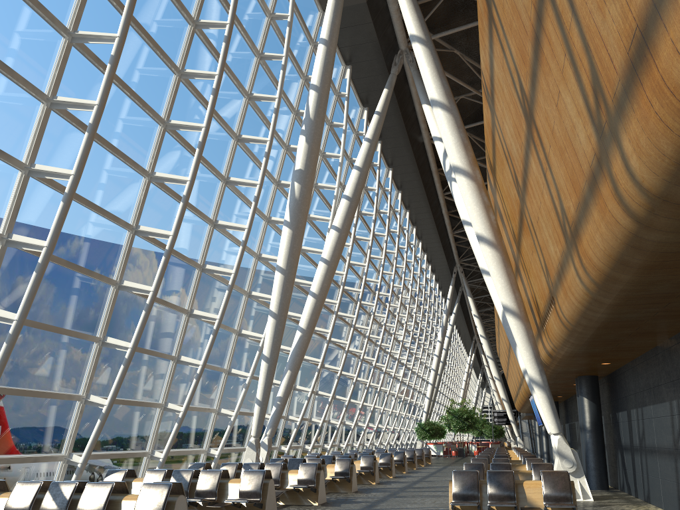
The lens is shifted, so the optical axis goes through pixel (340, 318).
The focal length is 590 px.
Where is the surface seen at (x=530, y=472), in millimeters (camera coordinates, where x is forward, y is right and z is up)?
(11919, 3887, -3133)

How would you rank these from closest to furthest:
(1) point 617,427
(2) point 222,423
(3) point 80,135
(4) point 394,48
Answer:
(3) point 80,135 → (1) point 617,427 → (2) point 222,423 → (4) point 394,48

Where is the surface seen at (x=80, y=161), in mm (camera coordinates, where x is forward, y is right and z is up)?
(8538, -3782, 2297)

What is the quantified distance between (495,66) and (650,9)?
555 centimetres

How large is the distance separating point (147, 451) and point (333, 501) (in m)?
4.38

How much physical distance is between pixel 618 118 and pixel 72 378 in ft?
31.8

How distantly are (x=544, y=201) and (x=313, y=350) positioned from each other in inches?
607

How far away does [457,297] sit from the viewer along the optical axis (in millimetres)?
51129

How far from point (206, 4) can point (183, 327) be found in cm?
702

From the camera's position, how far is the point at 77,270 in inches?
400

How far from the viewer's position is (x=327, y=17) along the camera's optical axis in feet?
46.8

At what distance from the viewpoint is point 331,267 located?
17.4 m

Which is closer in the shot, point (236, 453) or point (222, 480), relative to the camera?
point (222, 480)

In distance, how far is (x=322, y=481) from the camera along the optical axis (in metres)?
12.9

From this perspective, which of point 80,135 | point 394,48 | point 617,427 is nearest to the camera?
point 80,135

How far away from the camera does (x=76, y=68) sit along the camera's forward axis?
30.9 ft

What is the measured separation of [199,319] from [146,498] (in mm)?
7687

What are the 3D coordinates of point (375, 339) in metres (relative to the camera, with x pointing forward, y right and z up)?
(31.98, 1.94, -1.15)

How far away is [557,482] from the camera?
8.90 metres

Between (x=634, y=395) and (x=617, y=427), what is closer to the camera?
(x=634, y=395)

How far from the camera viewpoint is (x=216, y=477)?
10127 millimetres

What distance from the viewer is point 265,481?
10004 millimetres

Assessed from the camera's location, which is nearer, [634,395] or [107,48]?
[107,48]
